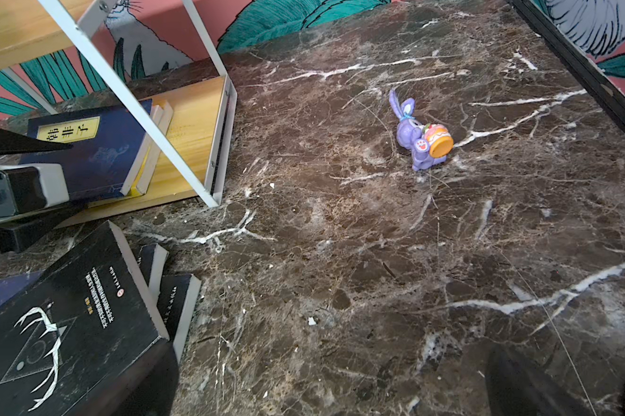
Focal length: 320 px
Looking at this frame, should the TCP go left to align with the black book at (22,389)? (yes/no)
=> Yes
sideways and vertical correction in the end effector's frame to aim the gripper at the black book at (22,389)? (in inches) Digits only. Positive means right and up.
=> [-9.9, -6.6]
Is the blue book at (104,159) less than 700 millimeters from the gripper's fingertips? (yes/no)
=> Yes
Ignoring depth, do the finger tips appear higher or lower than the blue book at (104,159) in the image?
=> Lower
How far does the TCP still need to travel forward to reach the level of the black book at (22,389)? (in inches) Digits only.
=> 3.8
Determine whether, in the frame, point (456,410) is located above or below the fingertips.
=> Below
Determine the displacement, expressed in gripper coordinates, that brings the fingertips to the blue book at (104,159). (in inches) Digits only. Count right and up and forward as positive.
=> [-10.5, -2.2, 11.1]
